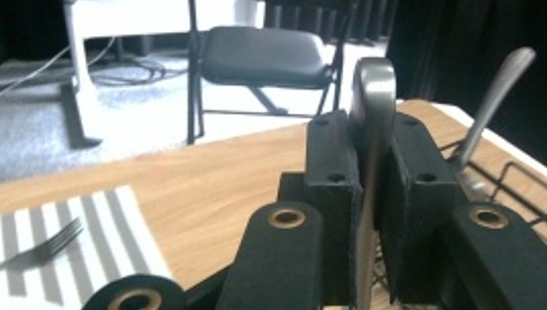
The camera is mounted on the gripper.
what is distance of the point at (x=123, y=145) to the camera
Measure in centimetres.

155.2

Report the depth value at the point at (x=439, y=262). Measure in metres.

0.078

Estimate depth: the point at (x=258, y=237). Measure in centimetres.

6.8

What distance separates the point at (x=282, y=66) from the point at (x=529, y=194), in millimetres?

781

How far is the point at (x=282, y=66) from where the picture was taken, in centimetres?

119.4

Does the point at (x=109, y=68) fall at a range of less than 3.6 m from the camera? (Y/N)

Y.

